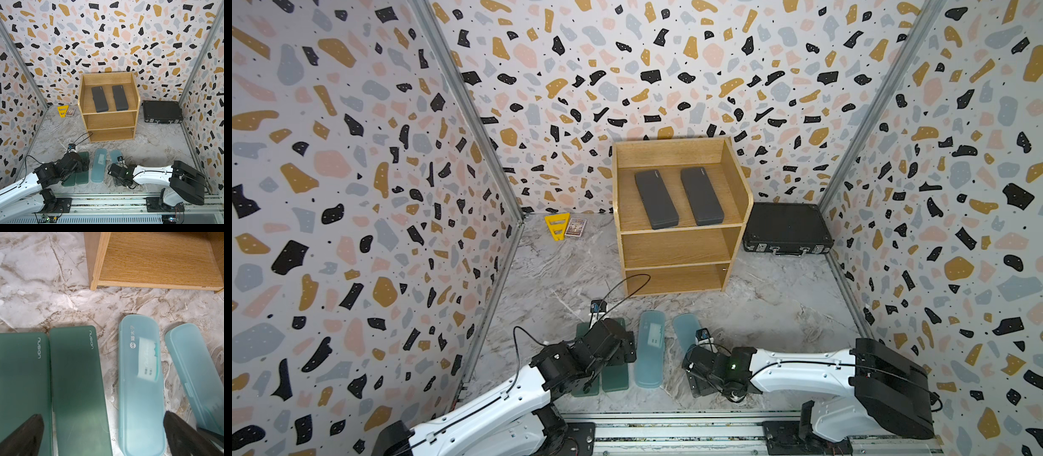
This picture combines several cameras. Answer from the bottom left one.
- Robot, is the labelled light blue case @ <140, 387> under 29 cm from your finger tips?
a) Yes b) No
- a
